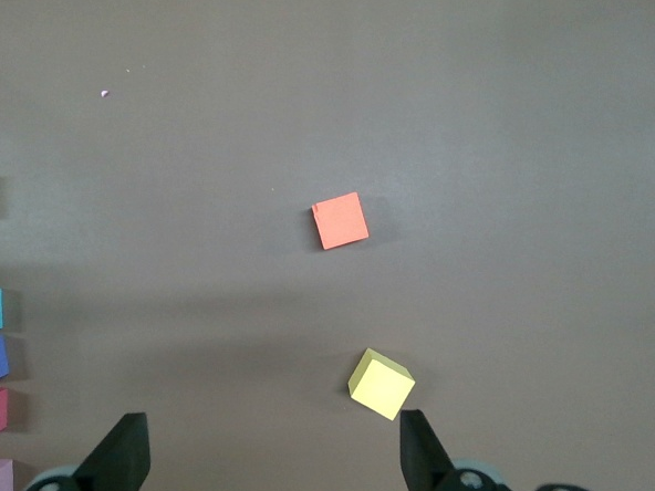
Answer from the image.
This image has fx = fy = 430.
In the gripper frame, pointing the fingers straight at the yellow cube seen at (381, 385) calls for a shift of 11.5 centimeters to the right and 14.6 centimeters down.
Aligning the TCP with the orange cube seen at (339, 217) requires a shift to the right.
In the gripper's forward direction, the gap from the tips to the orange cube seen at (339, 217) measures 38.4 centimeters.
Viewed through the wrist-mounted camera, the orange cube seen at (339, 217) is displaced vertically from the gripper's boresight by 7.0 centimeters up.
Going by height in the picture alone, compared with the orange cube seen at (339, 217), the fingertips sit lower.
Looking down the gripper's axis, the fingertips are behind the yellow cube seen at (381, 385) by 37.4 centimeters.
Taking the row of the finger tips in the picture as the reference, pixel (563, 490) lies below it.
